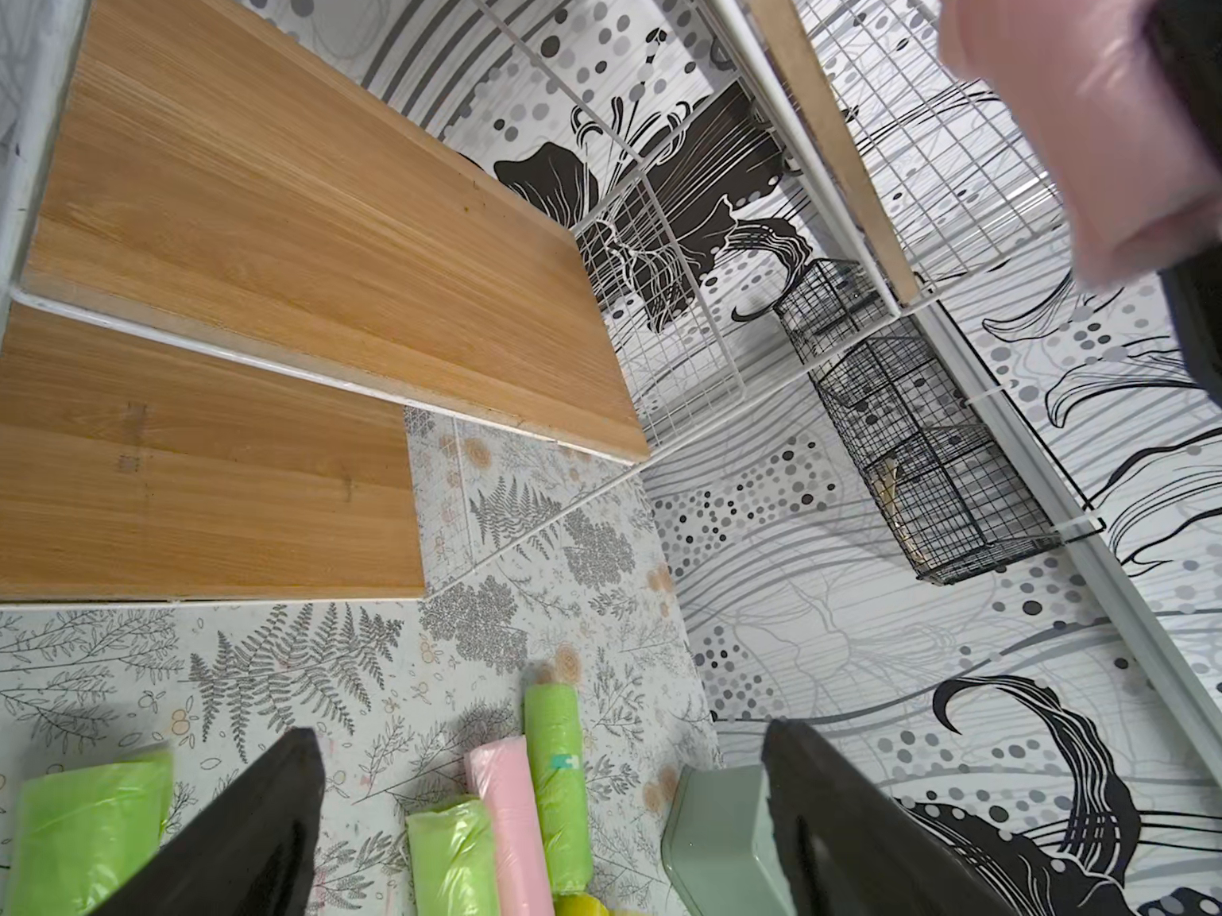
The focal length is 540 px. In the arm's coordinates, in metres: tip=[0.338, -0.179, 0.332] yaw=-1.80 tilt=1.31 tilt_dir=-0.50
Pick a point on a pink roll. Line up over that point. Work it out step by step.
Pink roll: at (500, 782)
Spot straight below the gripper: (76, 883)
Gap right in the image ≈ 0.237 m
Gap up in the image ≈ 0.068 m
Image right, in the arm's axes = (cos(yaw), sin(yaw)) = (cos(-1.80), sin(-1.80)) = (-0.227, -0.974)
Image up, in the arm's axes = (-sin(yaw), cos(yaw)) = (0.974, -0.227)
Move = gap right × image right + gap up × image up = 0.237 × (-0.227, -0.974) + 0.068 × (0.974, -0.227) = (0.012, -0.246) m
Target = tip + move = (0.338, -0.179) + (0.012, -0.246) = (0.350, -0.425) m
Distance to move = √(0.012² + (-0.246)²) = 0.246 m
Lined up to begin with (within 0.02 m)? 0.246 ≥ 0.02, so no
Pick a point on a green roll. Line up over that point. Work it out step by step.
Green roll: at (452, 844)
Spot straight below the gripper: (76, 883)
Gap right in the image ≈ 0.192 m
Gap up in the image ≈ 0.026 m
Image right, in the arm's axes = (cos(yaw), sin(yaw)) = (cos(-1.80), sin(-1.80)) = (-0.227, -0.974)
Image up, in the arm's axes = (-sin(yaw), cos(yaw)) = (0.974, -0.227)
Move = gap right × image right + gap up × image up = 0.192 × (-0.227, -0.974) + 0.026 × (0.974, -0.227) = (-0.018, -0.193) m
Target = tip + move = (0.338, -0.179) + (-0.018, -0.193) = (0.320, -0.372) m
Distance to move = √((-0.018)² + (-0.193)²) = 0.194 m
Lined up to begin with (within 0.02 m)? 0.194 ≥ 0.02, so no
